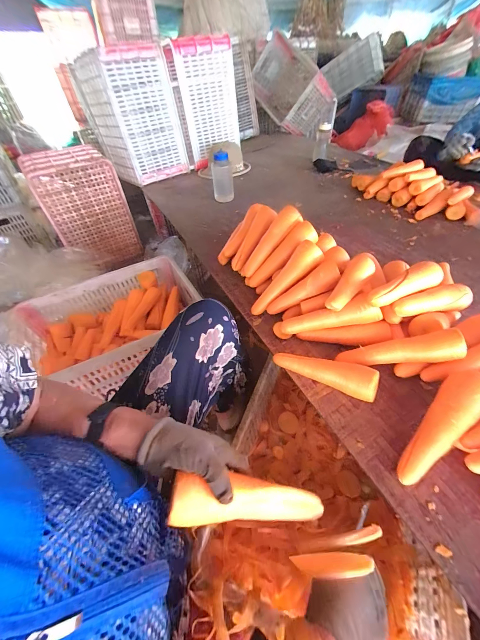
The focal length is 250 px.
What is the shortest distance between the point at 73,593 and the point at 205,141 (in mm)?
1750

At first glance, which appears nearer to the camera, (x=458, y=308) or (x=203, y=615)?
(x=203, y=615)

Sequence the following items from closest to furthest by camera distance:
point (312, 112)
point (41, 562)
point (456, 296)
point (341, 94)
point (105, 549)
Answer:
point (41, 562) → point (105, 549) → point (456, 296) → point (312, 112) → point (341, 94)

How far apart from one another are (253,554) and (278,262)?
576 mm

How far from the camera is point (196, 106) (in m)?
1.302

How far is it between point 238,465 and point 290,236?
492 mm

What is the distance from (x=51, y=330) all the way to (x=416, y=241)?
1205 millimetres

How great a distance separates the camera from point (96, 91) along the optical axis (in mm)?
1016

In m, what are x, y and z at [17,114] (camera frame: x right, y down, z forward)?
(-1.376, -1.273, 1.562)

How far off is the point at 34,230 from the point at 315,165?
1484mm

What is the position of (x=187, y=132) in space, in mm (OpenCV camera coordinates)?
(-290, -1053, 1405)

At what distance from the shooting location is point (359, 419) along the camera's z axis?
43.6 cm

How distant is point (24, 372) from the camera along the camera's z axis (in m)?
0.317

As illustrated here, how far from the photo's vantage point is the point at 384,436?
0.412 metres

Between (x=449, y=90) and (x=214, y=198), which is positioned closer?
(x=214, y=198)

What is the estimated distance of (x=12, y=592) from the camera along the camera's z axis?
0.567ft

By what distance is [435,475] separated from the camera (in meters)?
0.374

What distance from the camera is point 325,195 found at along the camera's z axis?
1.047m

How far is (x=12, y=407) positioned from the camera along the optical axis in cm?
27.2

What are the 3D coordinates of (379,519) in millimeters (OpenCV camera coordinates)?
(275, 394, 505)

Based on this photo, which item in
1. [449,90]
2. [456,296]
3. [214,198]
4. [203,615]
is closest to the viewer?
[203,615]

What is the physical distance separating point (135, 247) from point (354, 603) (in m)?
1.465

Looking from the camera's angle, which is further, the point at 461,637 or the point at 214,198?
the point at 214,198
